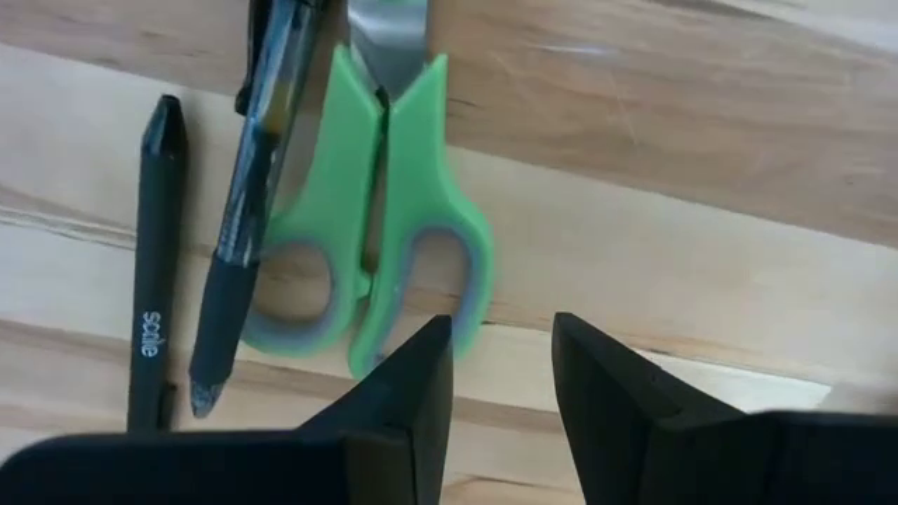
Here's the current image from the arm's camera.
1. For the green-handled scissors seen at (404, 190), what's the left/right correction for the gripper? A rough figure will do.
2cm left
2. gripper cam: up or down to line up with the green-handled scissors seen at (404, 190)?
up
